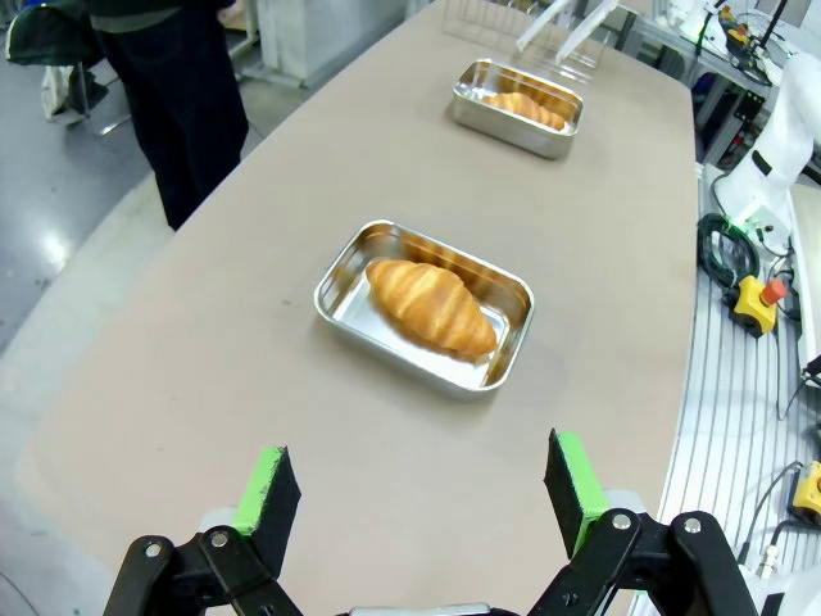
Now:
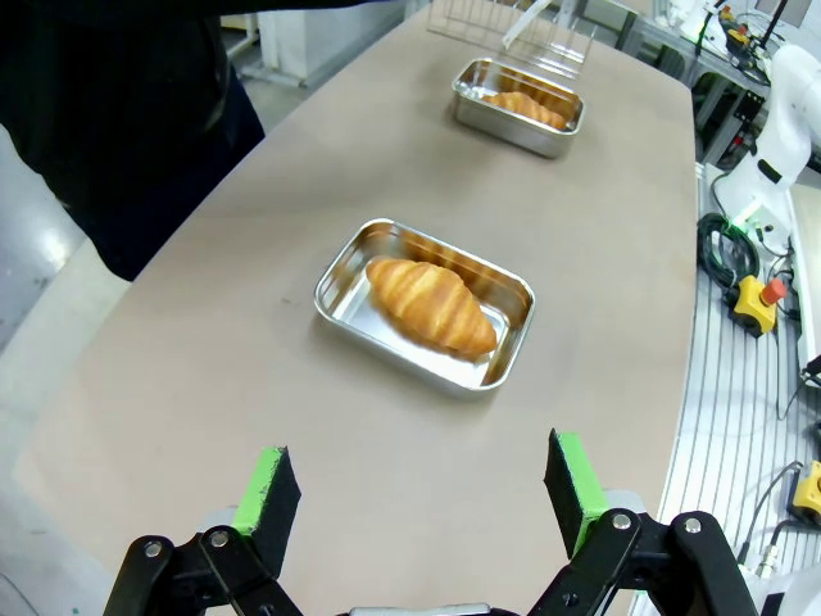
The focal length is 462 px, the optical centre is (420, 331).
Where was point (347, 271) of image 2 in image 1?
[347, 272]
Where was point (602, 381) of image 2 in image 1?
[602, 382]
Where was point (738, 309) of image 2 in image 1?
[738, 310]
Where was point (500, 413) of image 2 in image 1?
[500, 414]
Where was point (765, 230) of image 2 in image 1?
[765, 230]
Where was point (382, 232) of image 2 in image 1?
[383, 234]
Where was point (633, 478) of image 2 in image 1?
[632, 478]
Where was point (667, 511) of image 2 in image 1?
[667, 511]
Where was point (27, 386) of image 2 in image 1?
[28, 387]
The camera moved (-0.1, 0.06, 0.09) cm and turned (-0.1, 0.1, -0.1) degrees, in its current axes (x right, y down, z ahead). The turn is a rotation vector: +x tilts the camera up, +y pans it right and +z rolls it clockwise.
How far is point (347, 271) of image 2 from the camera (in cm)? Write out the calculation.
Match in image 1: (347, 272)
Lens distortion: small
Without the rotation = (347, 272) rotated by (0.1, -0.1, 0.1) degrees = (346, 271)
Shift in x = 346 - 347 = -1 px, too small to triangulate
Depth by eye ≈ 46.4 cm
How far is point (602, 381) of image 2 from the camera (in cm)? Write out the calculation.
Match in image 1: (602, 382)
Lens distortion: too large to triangulate
Depth by eye ≈ 46.8 cm
